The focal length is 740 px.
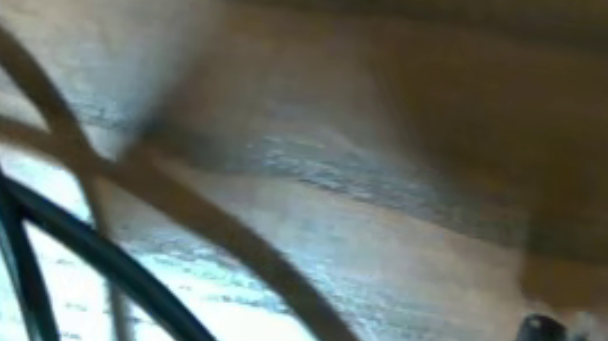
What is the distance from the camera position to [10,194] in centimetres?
11.5

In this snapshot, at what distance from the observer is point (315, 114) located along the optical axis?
0.359ft

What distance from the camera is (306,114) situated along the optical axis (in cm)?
11.0

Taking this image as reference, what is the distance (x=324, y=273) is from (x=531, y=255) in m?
0.03

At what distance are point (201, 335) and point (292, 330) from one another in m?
0.01

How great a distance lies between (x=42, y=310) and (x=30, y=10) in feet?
0.16

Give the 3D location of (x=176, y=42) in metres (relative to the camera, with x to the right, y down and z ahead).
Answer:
(-0.019, -0.019, 0.108)

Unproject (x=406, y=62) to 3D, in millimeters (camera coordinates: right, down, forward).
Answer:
(14, -15, 106)

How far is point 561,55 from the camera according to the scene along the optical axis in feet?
0.34

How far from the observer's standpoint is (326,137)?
4.34 inches

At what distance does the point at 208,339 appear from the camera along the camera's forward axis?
120 millimetres

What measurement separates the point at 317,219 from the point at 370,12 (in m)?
0.03

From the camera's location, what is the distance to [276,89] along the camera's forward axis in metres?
0.11

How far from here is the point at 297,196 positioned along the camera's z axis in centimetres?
11.3

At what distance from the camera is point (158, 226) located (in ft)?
0.38

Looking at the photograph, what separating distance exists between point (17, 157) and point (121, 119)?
20 millimetres

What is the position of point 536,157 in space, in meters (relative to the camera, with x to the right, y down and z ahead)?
(0.032, -0.002, 0.108)
